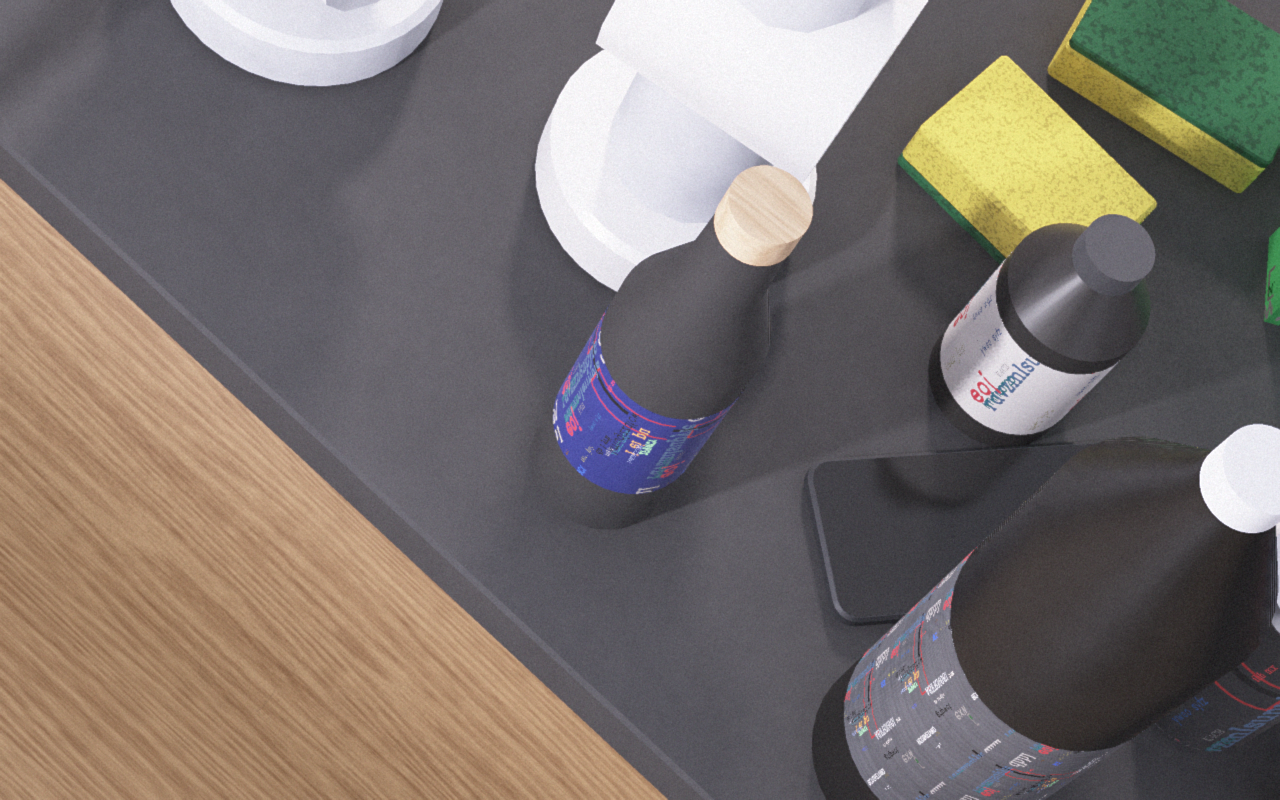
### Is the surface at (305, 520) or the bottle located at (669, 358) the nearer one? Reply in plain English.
Between the surface at (305, 520) and the bottle located at (669, 358), the lens is nearest to the bottle located at (669, 358).

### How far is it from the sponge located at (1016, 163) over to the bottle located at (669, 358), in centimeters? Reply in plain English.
The segment joining the sponge located at (1016, 163) and the bottle located at (669, 358) has a length of 28.4 cm.

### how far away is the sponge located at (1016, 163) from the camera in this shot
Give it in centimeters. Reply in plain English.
From the look of it, the sponge located at (1016, 163) is 120.9 cm from the camera.

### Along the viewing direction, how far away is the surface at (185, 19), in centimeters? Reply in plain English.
The photo places the surface at (185, 19) at a depth of 115.7 cm.

